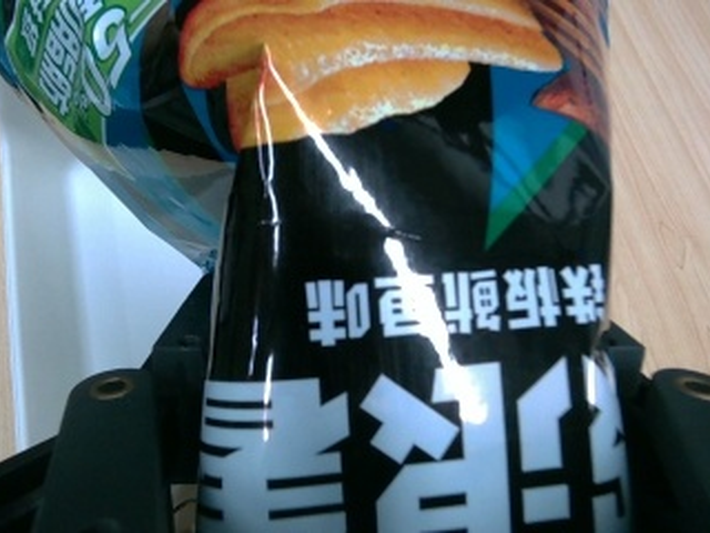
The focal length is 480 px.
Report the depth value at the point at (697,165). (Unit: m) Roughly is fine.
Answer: about 0.33 m
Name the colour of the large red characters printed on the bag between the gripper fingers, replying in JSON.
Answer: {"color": "white", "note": "The large characters are white, not red."}
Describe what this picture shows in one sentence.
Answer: A shiny black snack bag with upside-down white Chinese characters and a picture of ridged chips sits between dark gripper fingers, with another blue and green bag and a white surface behind it on a light wood-grain table.
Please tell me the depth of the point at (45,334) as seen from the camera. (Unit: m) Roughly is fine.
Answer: about 0.19 m
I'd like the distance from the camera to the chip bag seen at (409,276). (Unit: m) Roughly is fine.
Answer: about 0.06 m
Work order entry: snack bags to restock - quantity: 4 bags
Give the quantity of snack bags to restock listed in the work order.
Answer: 4 bags
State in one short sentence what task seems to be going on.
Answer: A gripper seems to be picking up or placing a bag of snacks.
